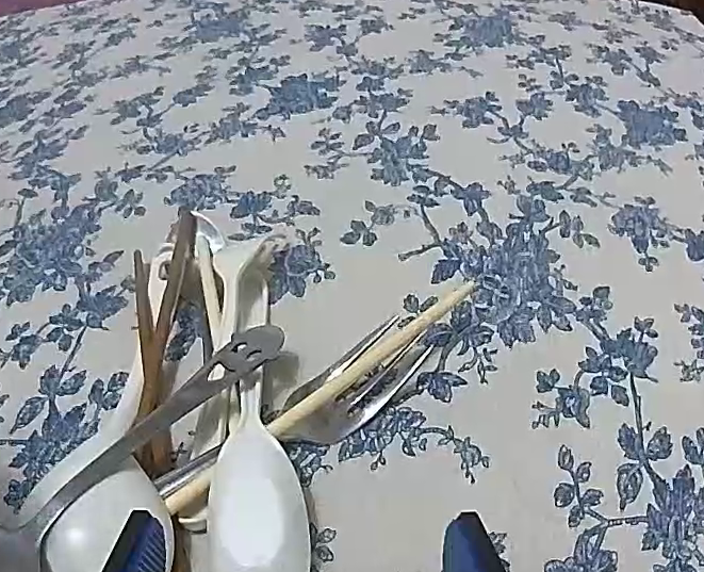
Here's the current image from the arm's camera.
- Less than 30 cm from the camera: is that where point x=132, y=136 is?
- no
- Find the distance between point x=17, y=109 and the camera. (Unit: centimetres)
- 45.8 cm
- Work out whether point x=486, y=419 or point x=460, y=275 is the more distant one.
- point x=460, y=275
